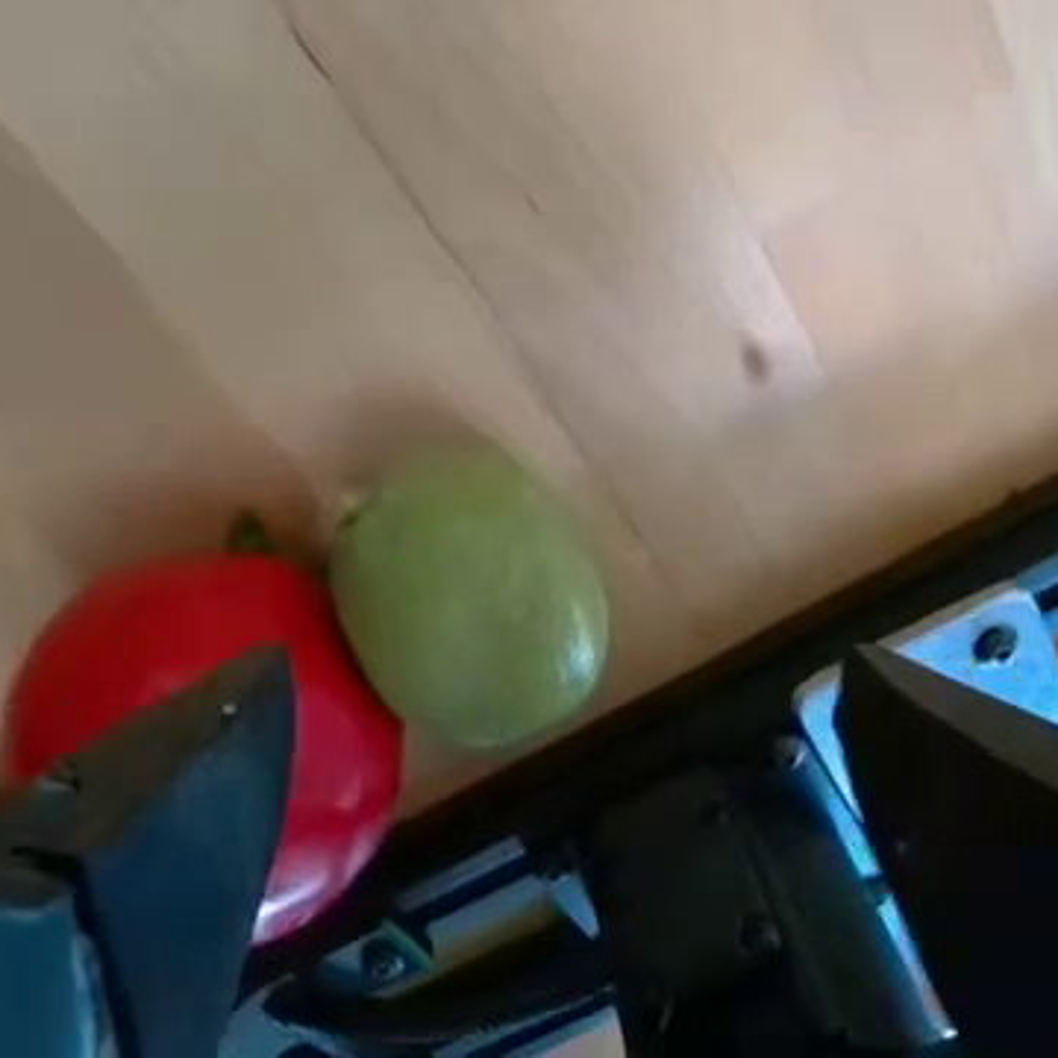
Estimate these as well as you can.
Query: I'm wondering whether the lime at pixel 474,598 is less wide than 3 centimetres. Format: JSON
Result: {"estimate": false}
